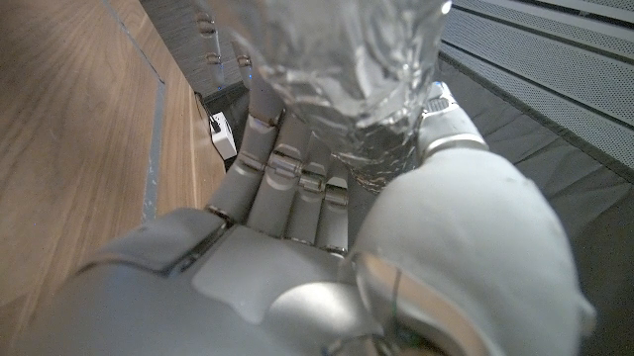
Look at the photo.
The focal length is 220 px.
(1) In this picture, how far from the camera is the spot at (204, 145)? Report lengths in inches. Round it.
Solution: About 22 in.
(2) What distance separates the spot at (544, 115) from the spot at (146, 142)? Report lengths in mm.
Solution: About 884 mm.
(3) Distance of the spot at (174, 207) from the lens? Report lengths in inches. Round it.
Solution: About 12 in.
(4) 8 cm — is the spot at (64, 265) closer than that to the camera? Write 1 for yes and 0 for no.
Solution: 0
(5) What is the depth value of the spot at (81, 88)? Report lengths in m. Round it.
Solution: About 0.23 m.
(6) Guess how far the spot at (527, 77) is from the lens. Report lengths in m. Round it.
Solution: About 1.04 m.
